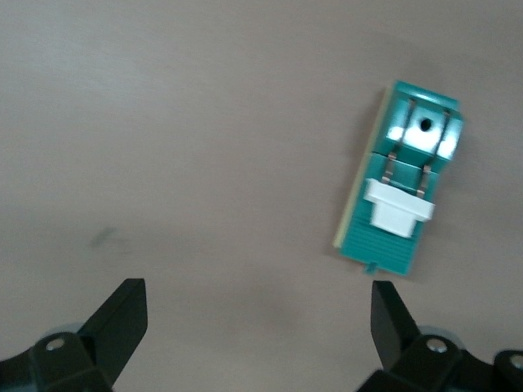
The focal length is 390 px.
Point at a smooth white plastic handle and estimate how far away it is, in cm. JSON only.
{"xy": [398, 209], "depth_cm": 22.5}
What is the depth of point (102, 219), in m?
0.277
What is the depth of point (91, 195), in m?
0.280
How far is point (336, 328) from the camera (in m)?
0.263
